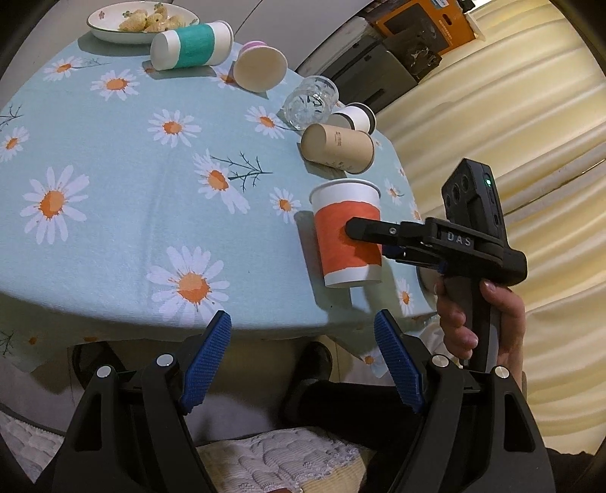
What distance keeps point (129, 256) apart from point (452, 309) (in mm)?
260

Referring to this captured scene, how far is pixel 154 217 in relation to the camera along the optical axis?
0.147 m

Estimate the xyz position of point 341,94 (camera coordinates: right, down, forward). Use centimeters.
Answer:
(19.9, -84.6, 103.2)

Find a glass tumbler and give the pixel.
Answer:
(311,101)

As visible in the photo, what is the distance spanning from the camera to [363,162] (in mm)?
305

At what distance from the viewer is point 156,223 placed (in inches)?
5.78

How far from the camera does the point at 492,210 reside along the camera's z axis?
0.154m

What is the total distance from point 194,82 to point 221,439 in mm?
724

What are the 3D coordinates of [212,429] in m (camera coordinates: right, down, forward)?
(-0.229, 0.436, 0.429)

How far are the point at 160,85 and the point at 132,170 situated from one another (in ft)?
0.440

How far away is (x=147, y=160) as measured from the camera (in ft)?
0.502

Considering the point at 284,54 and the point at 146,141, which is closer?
the point at 146,141

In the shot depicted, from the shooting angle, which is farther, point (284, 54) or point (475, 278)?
point (284, 54)

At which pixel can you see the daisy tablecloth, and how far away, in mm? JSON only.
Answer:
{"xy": [113, 197], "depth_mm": 127}

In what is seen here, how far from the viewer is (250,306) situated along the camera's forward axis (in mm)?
175

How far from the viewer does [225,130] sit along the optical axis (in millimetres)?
222

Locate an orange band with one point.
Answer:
(342, 237)

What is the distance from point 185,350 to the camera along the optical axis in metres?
0.080

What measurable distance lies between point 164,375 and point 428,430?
85 millimetres

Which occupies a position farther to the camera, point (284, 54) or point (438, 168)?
point (284, 54)
